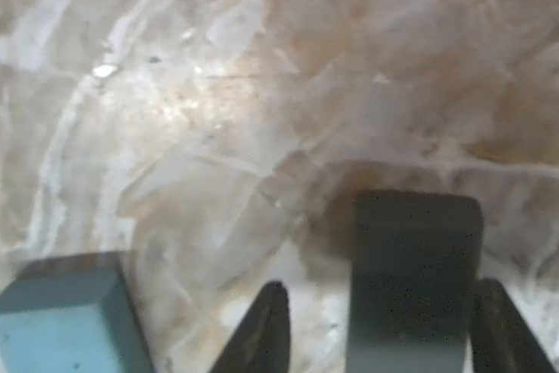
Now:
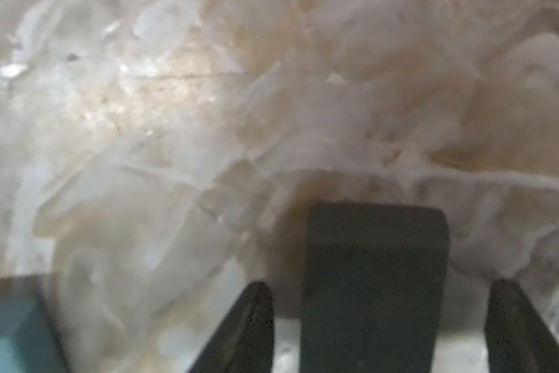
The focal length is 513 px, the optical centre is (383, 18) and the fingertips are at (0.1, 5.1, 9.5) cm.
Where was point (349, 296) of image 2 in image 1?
[391, 277]
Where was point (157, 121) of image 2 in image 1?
[225, 115]
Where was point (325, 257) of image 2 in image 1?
[370, 241]
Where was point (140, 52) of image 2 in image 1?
[211, 55]
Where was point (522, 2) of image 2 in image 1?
[549, 10]
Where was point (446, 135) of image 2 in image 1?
[480, 130]
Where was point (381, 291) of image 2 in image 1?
[420, 272]
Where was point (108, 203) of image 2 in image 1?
[181, 188]
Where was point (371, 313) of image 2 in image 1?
[412, 290]
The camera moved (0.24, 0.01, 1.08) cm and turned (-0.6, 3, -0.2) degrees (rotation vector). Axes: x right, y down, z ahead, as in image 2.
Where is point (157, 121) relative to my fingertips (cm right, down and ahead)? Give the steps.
Same point in image 1: (225, 115)
Lens distortion: small
Corrected for the turn = (225, 115) rotated by (0.6, -3, 0.2) degrees = (195, 111)
Shift in x = 195 − 157 = 38 px
Pixels from centre = 195 − 383 = -188 px
Depth = (focal length × move right − pixels from centre × move ahead) / shift = (513 × 0.24 − (-188) × 1.08) / 38 = (123.12 − (-203.04)) / 38 = 326.16 / 38 = 8.6 cm
Right of the camera = (x − centre x) × depth / focal length = (157 − 383) × 8.6 / 513 = -3.8 cm
Down from the camera = (y − centre y) × depth / focal length = (121 − 18) × 8.6 / 513 = 1.7 cm
Offset = (right, down, depth) − fingertips = (-3.8, 1.7, 8.6) − (0.1, 5.1, 9.5) = (-3.9, -3.4, -0.9) cm
Between the fingers? no
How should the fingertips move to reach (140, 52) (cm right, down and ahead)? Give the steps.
Same point in image 1: (211, 55)
Lens distortion: small
Corrected for the turn = (211, 55) rotated by (0.6, -3, 0.2) degrees = (181, 50)
Shift in x = 181 − 140 = 41 px
Pixels from centre = 181 − 383 = -202 px
Depth = (focal length × move right − pixels from centre × move ahead) / shift = (513 × 0.24 − (-202) × 1.08) / 41 = (123.12 − (-218.16)) / 41 = 341.28 / 41 = 8.3 cm
Right of the camera = (x − centre x) × depth / focal length = (140 − 383) × 8.3 / 513 = -3.9 cm
Down from the camera = (y − centre y) × depth / focal length = (52 − 18) × 8.3 / 513 = 0.6 cm
Offset = (right, down, depth) − fingertips = (-3.9, 0.6, 8.3) − (0.1, 5.1, 9.5) = (-4.0, -4.5, -1.2) cm
Between the fingers? no
